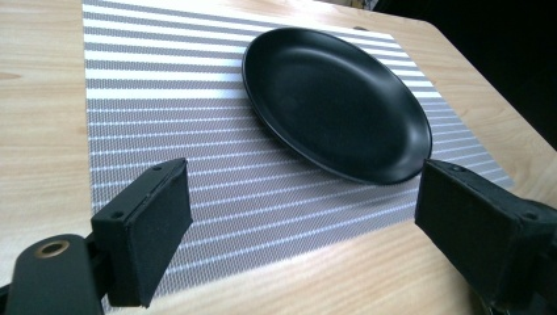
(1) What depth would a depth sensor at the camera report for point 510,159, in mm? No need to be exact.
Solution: 393mm
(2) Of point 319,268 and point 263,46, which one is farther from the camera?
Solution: point 263,46
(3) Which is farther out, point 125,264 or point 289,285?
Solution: point 289,285
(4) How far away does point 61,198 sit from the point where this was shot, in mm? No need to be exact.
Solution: 168mm
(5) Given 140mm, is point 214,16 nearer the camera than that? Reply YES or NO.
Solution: NO
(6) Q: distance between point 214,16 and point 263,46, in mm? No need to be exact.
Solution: 90mm
